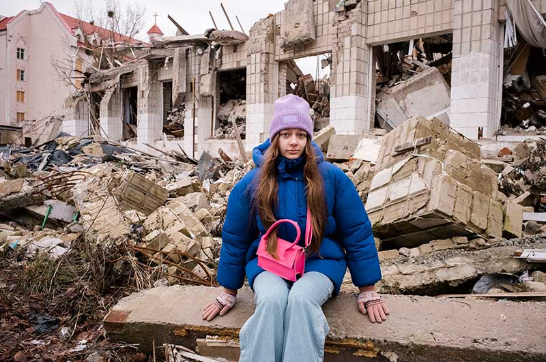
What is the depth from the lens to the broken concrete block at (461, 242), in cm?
431.6
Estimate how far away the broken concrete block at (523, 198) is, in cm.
562.9
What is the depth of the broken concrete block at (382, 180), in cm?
525.8
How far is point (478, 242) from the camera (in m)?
4.262
